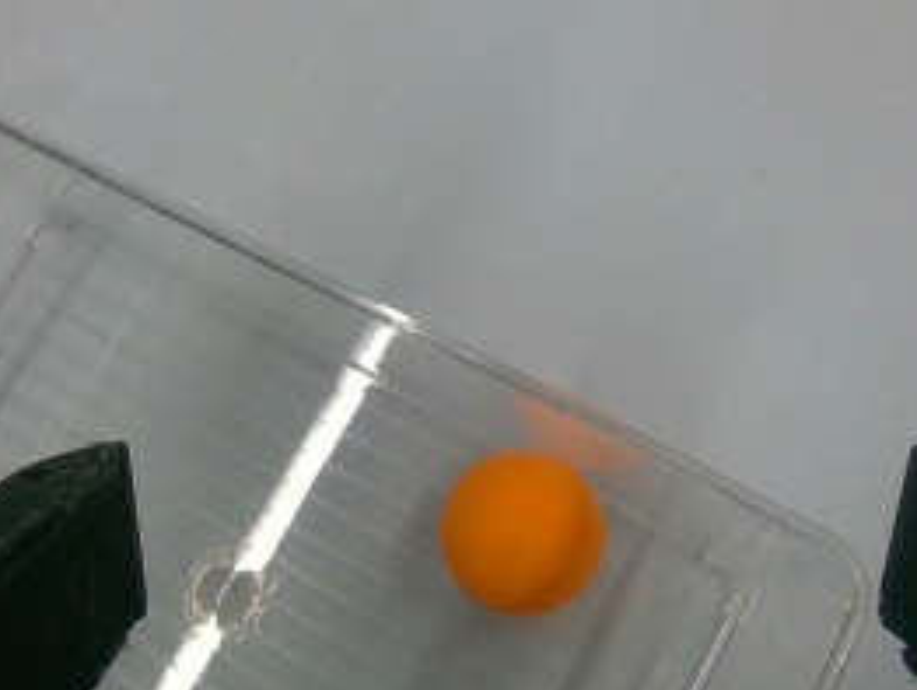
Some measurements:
Input: Not the length, the width: how wide is the small orange ball?
Output: Roughly 1.5 inches.
Input: At what distance from the camera does the small orange ball appear?
Output: Roughly 6.7 inches.
